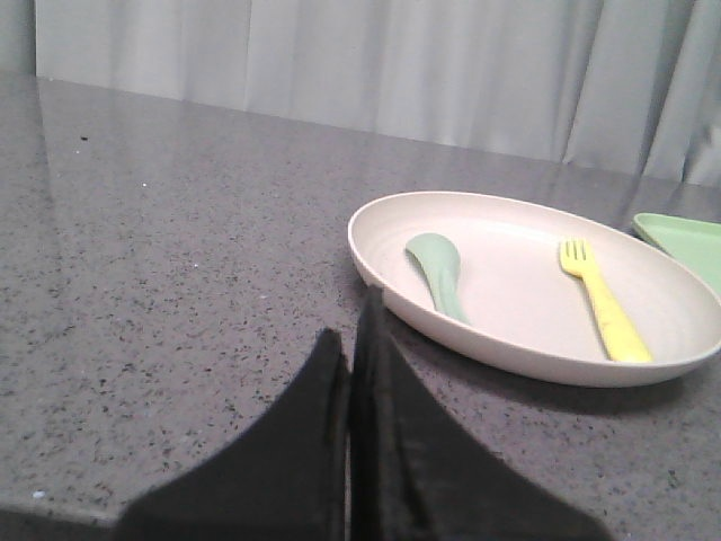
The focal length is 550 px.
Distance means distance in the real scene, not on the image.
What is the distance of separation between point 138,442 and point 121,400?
2.5cm

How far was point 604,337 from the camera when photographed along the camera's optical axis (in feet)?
1.011

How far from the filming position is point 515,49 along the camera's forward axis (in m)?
0.713

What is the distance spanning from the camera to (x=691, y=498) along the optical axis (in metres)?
0.219

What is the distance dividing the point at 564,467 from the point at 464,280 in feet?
0.506

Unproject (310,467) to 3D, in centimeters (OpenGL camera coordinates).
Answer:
(-0.6, -2.7, -6.8)

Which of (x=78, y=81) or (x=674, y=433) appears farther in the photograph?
(x=78, y=81)

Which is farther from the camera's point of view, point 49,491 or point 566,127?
point 566,127

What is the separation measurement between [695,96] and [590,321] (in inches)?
20.87

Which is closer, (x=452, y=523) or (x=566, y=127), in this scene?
(x=452, y=523)

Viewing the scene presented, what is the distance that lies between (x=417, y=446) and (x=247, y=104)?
74.3 centimetres

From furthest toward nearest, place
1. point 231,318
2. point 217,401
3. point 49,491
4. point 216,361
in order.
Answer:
point 231,318 → point 216,361 → point 217,401 → point 49,491

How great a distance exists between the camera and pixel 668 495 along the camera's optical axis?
0.219 meters

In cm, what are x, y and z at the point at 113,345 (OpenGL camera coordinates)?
(-11.3, -4.6, -25.4)

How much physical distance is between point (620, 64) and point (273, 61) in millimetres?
445

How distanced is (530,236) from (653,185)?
1.250 ft

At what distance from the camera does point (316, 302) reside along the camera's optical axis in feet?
1.040

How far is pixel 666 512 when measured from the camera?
8.29 inches

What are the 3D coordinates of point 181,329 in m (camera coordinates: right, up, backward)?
(-0.088, -0.041, -0.273)

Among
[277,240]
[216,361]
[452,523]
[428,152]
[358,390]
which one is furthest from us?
[428,152]

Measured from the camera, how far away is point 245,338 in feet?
0.899

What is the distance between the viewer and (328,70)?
2.424ft

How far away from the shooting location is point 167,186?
1.486 ft
